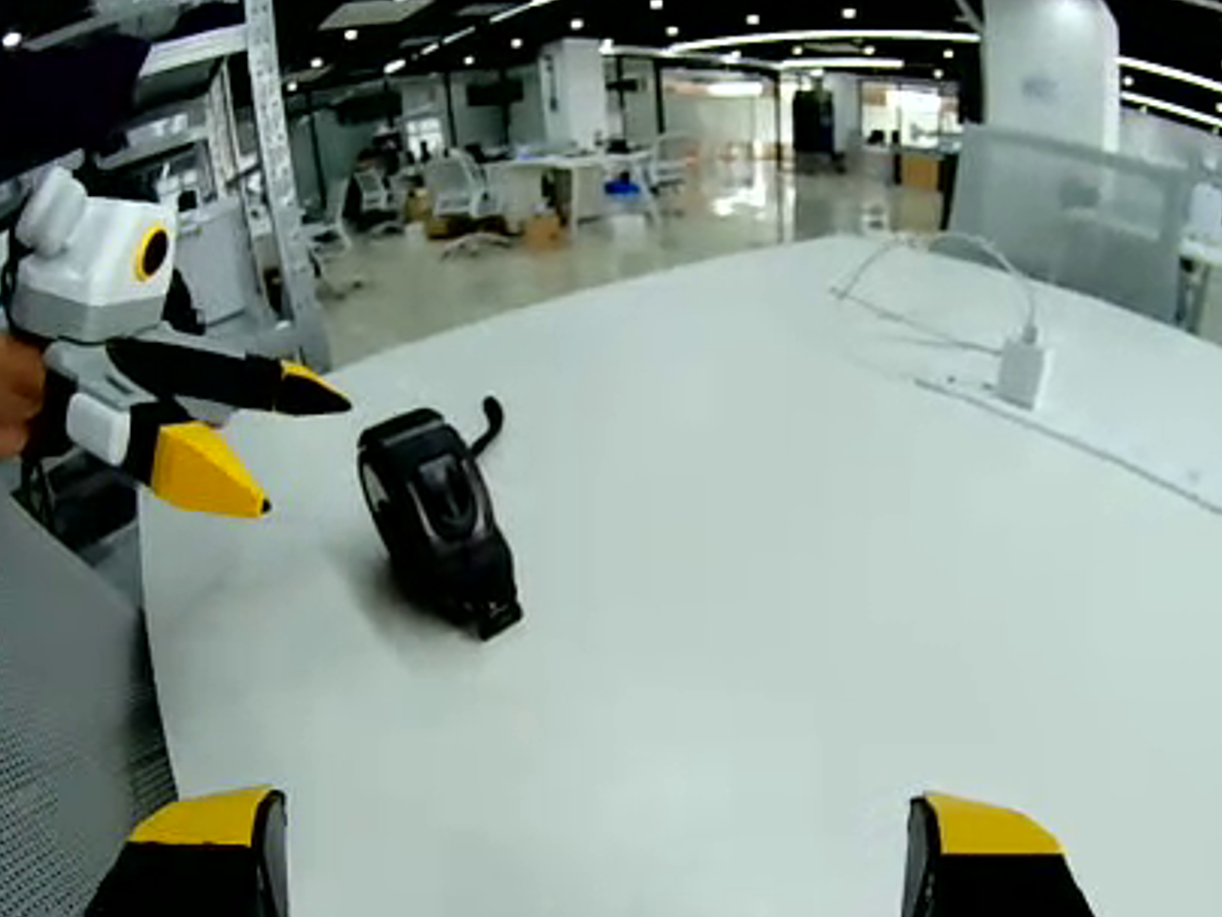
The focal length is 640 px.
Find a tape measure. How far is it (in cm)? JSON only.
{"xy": [443, 512], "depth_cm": 27.2}
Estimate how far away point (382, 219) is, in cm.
481.1
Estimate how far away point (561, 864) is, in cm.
18.9
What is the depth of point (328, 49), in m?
4.317
